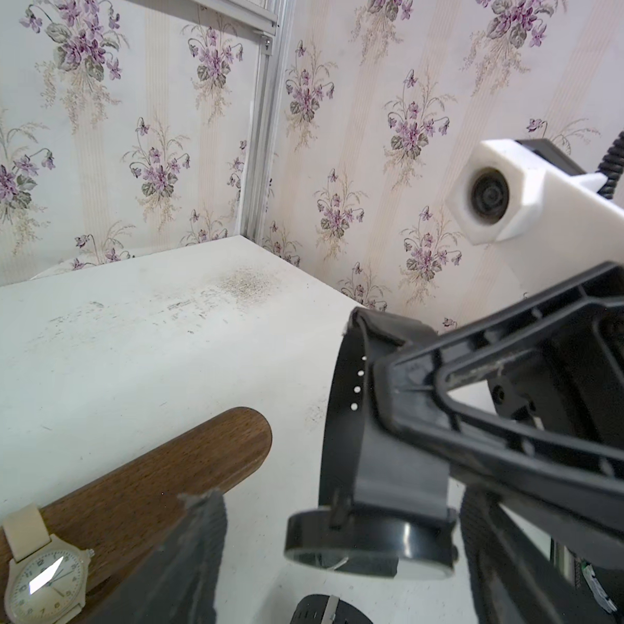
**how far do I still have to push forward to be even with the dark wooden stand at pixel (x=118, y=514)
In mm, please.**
74 millimeters from the fingertips.

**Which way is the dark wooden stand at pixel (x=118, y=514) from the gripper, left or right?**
It's left for the dark wooden stand at pixel (x=118, y=514).

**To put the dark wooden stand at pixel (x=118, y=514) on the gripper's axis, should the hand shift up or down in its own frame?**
For pointing at the dark wooden stand at pixel (x=118, y=514), the required vertical shift in the gripper's own frame is down.

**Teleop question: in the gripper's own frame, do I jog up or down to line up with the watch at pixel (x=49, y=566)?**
For pointing at the watch at pixel (x=49, y=566), the required vertical shift in the gripper frame is down.

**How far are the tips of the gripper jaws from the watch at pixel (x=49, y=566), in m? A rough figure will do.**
About 0.19 meters from the watch at pixel (x=49, y=566).

